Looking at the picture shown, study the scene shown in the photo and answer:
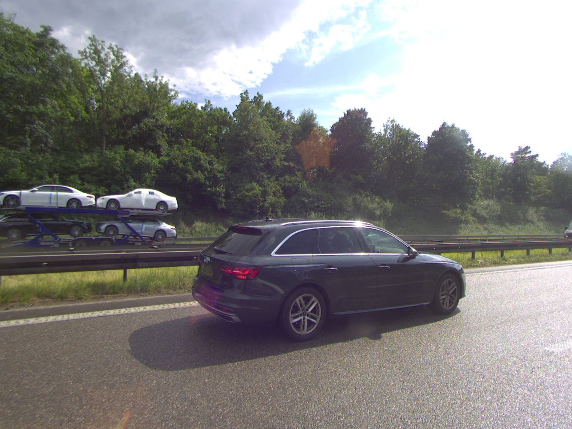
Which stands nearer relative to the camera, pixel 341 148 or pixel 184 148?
pixel 184 148

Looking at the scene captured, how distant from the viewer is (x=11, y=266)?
571 cm

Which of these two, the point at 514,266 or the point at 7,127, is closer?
the point at 514,266

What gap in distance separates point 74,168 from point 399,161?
43692 millimetres

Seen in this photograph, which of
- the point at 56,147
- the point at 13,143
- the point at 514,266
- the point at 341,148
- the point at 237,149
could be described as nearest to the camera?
the point at 514,266

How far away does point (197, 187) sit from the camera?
3695cm

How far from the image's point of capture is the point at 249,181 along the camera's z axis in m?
38.4

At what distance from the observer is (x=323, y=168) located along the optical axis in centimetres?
5979

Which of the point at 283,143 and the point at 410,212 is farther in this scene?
the point at 410,212

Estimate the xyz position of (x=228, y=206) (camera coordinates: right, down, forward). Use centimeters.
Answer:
(-609, -80, 3678)

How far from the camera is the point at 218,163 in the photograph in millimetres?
35835

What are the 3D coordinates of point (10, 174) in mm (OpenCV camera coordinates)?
(-21055, -2895, 26366)

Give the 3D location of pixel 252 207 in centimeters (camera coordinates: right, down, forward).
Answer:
(-356, -71, 3713)

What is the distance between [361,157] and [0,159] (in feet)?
135

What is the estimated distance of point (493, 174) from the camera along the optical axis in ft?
244

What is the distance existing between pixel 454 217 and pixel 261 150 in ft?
111

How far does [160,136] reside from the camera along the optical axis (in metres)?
36.0

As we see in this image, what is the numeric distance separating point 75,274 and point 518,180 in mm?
78589

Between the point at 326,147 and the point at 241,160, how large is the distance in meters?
23.5

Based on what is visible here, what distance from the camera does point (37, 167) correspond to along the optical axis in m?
27.6

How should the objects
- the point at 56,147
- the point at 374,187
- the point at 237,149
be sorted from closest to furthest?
the point at 56,147, the point at 237,149, the point at 374,187

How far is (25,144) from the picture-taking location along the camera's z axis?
29293 mm

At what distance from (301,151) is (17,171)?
134ft
